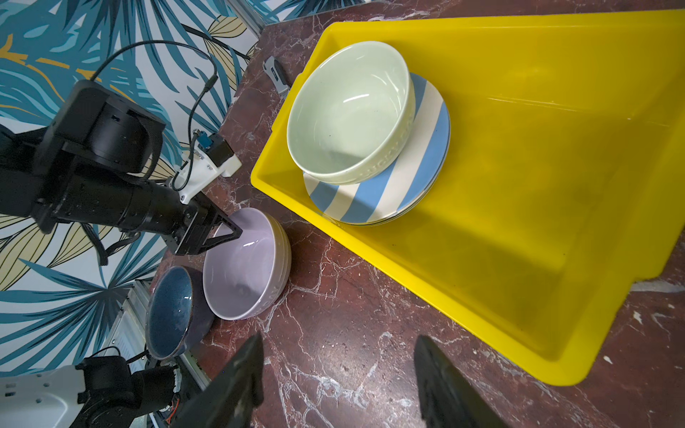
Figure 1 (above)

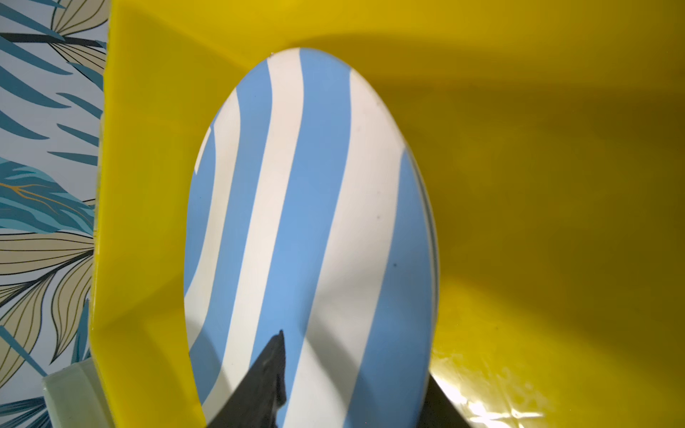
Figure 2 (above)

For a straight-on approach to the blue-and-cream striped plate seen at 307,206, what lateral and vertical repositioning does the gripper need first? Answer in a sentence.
That's 1.1 cm left and 4.1 cm up.

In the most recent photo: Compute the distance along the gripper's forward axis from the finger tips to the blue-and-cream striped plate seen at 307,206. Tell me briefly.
About 3.3 cm.

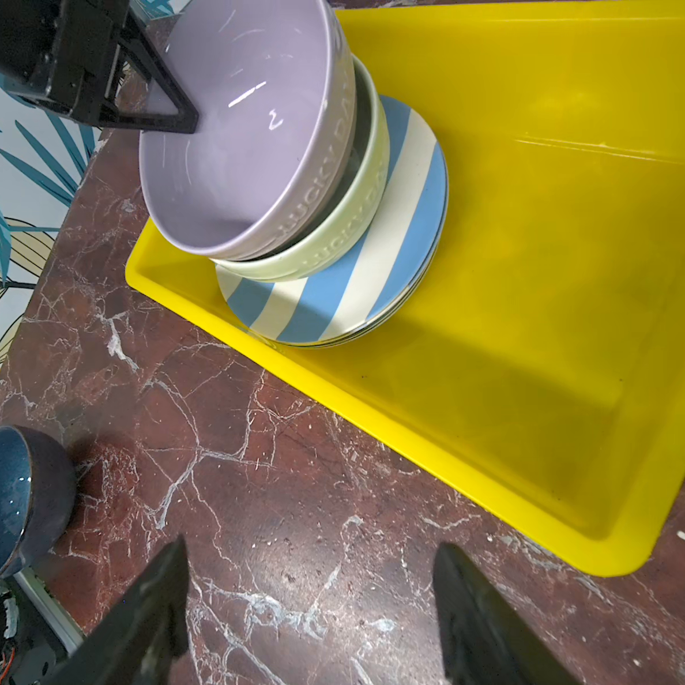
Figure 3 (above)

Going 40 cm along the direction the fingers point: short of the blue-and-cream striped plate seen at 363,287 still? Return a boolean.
False

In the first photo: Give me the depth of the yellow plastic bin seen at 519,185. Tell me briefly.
Maybe 25.8 cm.

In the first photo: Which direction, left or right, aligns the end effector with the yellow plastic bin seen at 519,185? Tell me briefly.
Right, as far as I can tell.

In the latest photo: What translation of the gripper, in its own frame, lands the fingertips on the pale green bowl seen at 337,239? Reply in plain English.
2.2 cm right, 3.0 cm up and 18.0 cm forward to reach the pale green bowl seen at 337,239.

